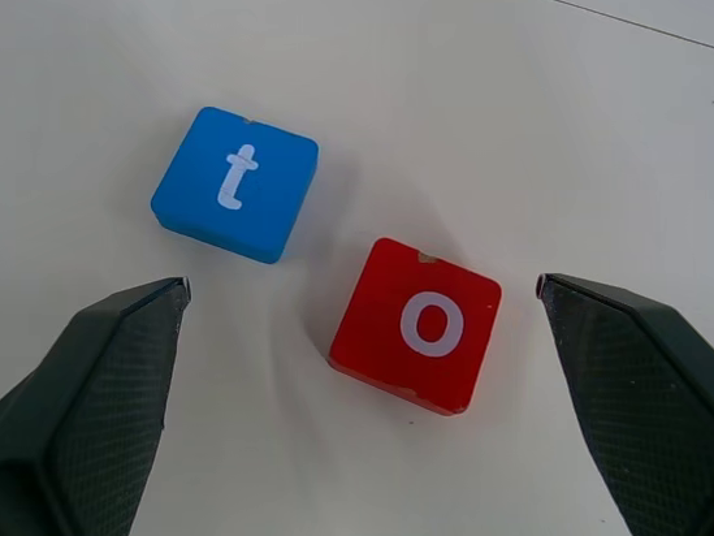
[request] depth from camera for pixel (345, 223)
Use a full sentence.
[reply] In this image, the depth of pixel (345, 223) is roughly 5.7 inches.
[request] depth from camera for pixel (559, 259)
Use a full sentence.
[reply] In this image, the depth of pixel (559, 259) is roughly 5.6 inches.
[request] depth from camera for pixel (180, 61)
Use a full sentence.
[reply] In this image, the depth of pixel (180, 61) is roughly 6.4 inches.
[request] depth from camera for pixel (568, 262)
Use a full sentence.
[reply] In this image, the depth of pixel (568, 262) is roughly 5.6 inches.
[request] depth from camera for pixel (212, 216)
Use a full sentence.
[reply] In this image, the depth of pixel (212, 216) is roughly 5.0 inches.
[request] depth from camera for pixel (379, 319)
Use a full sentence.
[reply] In this image, the depth of pixel (379, 319) is roughly 4.7 inches.
